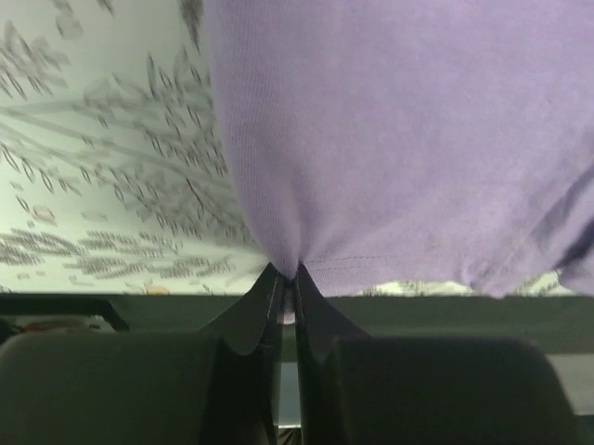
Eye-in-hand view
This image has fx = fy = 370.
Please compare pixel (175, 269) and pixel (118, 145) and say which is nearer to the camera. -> pixel (118, 145)
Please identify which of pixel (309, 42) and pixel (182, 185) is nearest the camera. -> pixel (309, 42)
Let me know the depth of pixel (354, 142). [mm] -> 108 mm
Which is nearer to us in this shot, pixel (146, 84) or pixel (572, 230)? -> pixel (146, 84)
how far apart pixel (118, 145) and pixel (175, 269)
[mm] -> 73 mm
